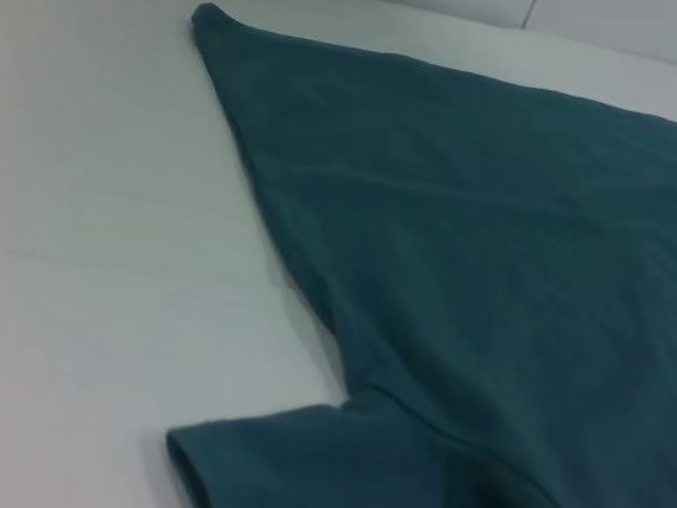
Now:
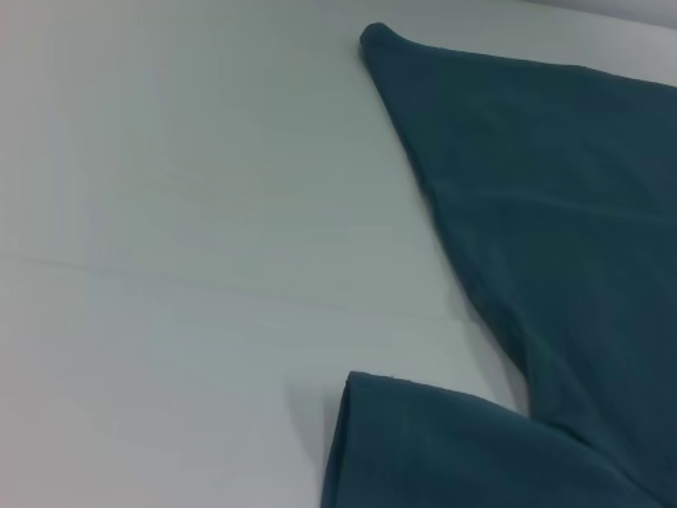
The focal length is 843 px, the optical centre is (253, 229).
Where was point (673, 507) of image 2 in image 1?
[468, 456]
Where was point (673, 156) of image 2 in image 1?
[484, 138]
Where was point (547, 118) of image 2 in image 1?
[370, 101]
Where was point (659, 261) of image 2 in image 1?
[466, 232]
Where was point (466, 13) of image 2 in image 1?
[299, 1]
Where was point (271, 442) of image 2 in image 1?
[70, 410]
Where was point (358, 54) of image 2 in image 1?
[189, 33]
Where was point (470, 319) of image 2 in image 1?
[286, 286]
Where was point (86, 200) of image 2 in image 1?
out of view
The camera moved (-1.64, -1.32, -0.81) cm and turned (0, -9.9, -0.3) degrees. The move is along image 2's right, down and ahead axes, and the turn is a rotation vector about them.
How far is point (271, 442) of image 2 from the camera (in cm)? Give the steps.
In image 1: (70, 410)
Lens distortion: small
With the camera's turn undone = (70, 410) rotated by (0, 9.9, 0.3) degrees = (218, 405)
Shift in x = 218 - 271 = -53 px
Pixels from centre = 218 - 253 = -35 px
Depth = (focal length * move right - pixels from centre * move ahead) / shift = (843 * (-1.64) - (-35) * (-0.81)) / (-53) = (-1382.52 - 28.35) / (-53) = -1410.87 / (-53) = 26.6 cm
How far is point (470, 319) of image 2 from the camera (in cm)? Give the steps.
In image 1: (286, 286)
Lens distortion: small
With the camera's turn undone = (286, 286) rotated by (0, 9.9, 0.3) degrees = (434, 288)
Shift in x = 434 - 470 = -36 px
Pixels from centre = 434 - 253 = 181 px
Depth = (focal length * move right - pixels from centre * move ahead) / shift = (843 * (-1.64) - 181 * (-0.81)) / (-36) = (-1382.52 - (-146.61)) / (-36) = -1235.91 / (-36) = 34.3 cm
